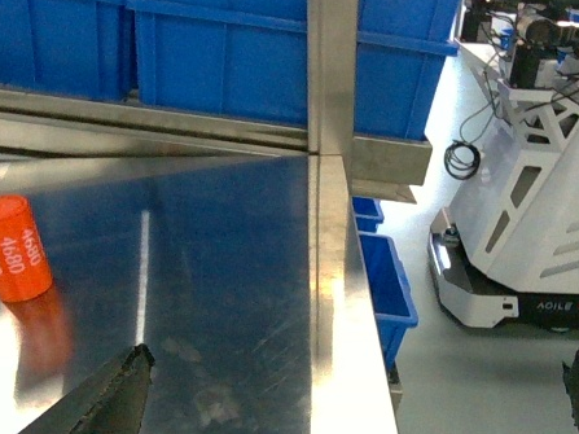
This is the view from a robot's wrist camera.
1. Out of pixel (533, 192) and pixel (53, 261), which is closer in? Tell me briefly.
It looks like pixel (53, 261) is nearer.
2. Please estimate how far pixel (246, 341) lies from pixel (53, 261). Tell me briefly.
About 23.2 cm, straight-line.
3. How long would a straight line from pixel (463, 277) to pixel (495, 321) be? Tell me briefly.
Estimated: 15.8 cm.
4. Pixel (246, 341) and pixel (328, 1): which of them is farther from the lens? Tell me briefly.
I'd go with pixel (328, 1).
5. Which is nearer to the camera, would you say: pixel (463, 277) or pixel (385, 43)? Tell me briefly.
The nearer one is pixel (385, 43).
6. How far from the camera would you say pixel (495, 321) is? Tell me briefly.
Somewhere near 148.5 cm.
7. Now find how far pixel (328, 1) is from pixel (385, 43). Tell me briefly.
Around 13.4 cm.
